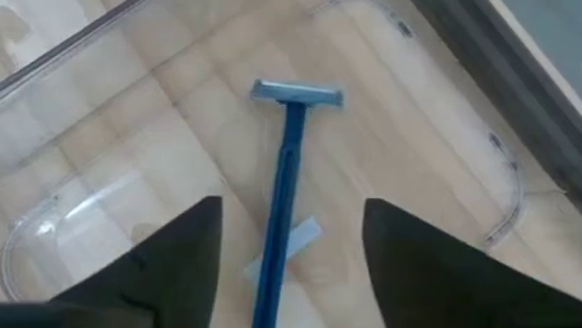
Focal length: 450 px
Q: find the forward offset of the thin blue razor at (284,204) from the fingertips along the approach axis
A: 3.3 in
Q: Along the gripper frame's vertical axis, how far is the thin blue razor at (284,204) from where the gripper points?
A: 1.7 in down
